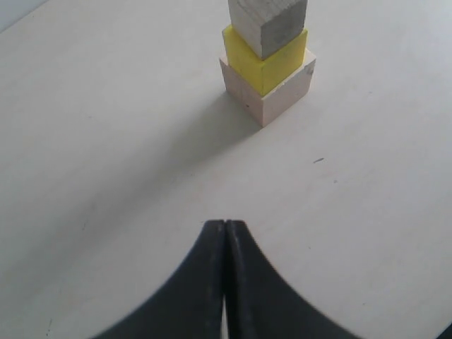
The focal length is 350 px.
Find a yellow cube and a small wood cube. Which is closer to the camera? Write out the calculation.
Yellow cube: pixel (264, 74), depth ≈ 34.3 cm
Small wood cube: pixel (265, 109), depth ≈ 41.1 cm
Comparison: 34.3 < 41.1
Answer: yellow cube
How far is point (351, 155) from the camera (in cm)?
43.0
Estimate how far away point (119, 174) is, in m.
0.46
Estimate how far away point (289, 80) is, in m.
0.39
